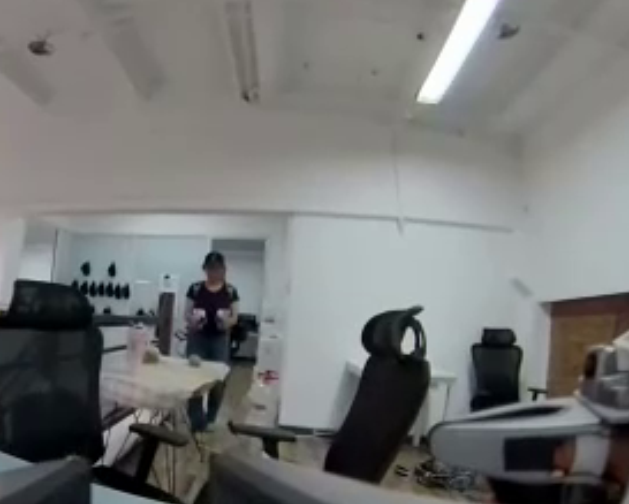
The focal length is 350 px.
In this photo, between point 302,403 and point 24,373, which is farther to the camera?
point 302,403

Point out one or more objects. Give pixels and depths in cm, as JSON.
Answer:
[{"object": "person", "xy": [210, 314], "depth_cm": 254.8}]

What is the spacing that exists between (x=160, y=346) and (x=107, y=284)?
244.9cm

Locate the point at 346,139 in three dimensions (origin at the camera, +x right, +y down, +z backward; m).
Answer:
(0.361, -1.142, -3.710)

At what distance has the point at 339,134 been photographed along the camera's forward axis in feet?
12.175

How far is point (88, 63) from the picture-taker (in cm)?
289.6

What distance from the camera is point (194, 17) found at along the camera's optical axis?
2.641 meters

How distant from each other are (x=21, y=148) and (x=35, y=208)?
0.908 meters

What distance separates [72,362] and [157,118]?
10.662ft

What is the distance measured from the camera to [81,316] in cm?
104.6

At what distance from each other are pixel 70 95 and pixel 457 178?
4.478 metres

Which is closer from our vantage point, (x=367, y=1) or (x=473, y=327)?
(x=367, y=1)

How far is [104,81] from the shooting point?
10.584 ft

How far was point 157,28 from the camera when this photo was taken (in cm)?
269.2

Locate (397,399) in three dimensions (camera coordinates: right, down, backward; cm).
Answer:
(24.5, 39.1, -96.1)

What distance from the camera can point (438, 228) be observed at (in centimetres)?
370.9

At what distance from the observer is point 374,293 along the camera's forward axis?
3501 mm

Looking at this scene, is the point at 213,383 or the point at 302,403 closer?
the point at 213,383
